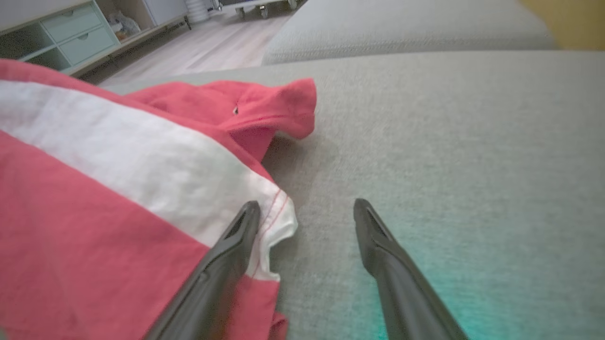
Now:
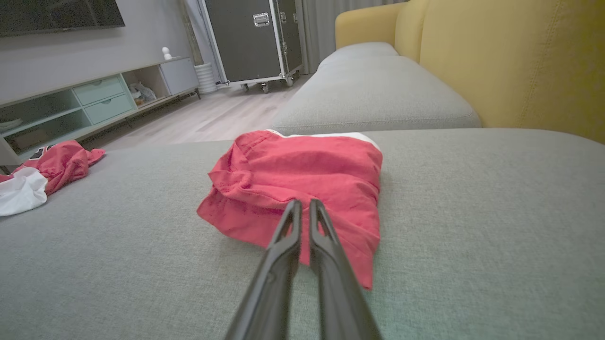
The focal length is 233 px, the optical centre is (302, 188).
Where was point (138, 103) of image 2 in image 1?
[120, 37]
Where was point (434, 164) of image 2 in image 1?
[540, 105]
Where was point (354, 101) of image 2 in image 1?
[381, 13]
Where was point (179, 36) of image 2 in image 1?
out of view
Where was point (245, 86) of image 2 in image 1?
[240, 11]
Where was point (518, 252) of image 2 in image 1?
out of view
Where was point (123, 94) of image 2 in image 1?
[101, 27]
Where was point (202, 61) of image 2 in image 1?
out of view
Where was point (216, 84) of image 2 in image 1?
[208, 10]
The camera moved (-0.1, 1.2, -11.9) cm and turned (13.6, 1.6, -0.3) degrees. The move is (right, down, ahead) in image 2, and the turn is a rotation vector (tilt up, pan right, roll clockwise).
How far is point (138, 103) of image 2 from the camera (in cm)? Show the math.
Match in image 1: (120, 37)
Lens distortion: too large to triangulate
Estimated depth ≈ 227.4 cm
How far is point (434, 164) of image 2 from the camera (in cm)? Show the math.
Match in image 1: (540, 105)
Lens distortion: too large to triangulate
Estimated depth ≈ 29.0 cm
